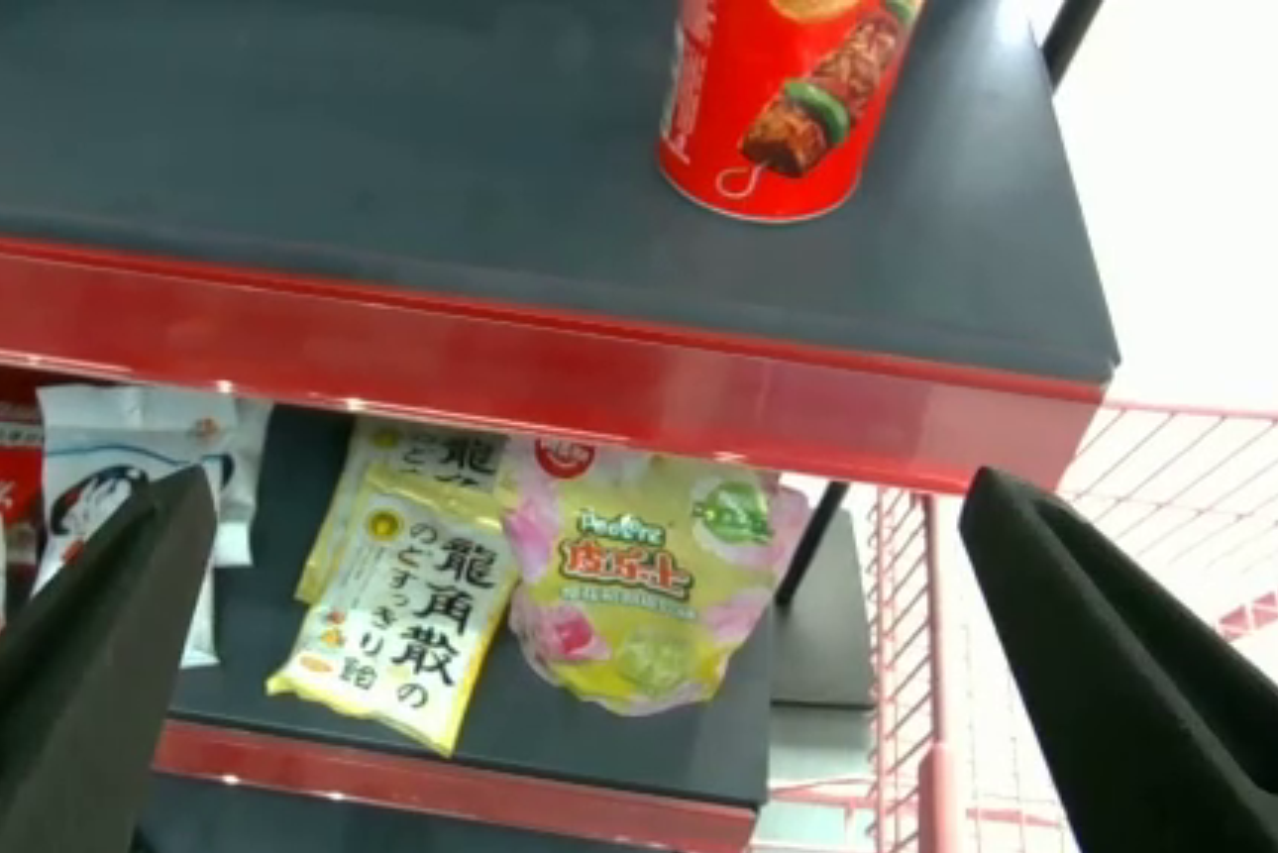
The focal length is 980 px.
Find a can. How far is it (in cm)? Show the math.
Position in the image: (786, 63)
Opposite edges: (673, 84), (881, 118)
Apparent size = √((881 − 673)² + (118 − 84)²) = 211 px
Actual size ≈ 6.0 cm
Depth = focal length × actual size / apparent size = 980 × 6.0 / 211 = 27.9 cm
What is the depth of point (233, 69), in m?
0.342
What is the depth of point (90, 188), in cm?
30.1
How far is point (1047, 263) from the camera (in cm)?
29.4
